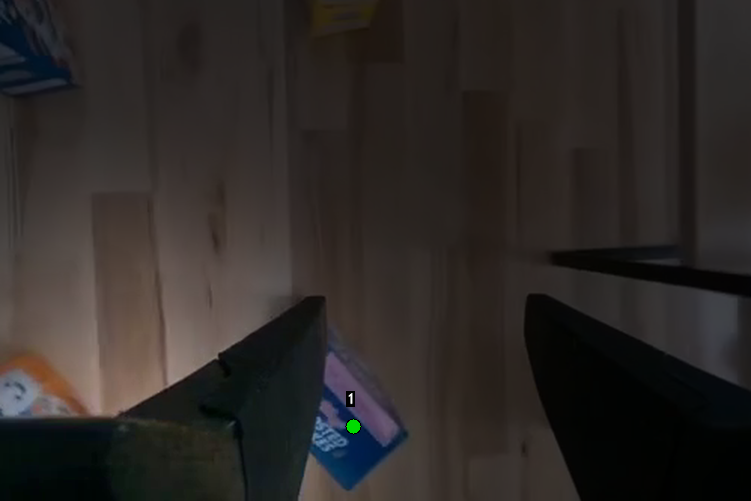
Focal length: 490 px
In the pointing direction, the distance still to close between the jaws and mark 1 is ten centimetres.
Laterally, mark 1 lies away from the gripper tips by three centimetres to the left.
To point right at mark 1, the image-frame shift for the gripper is down.
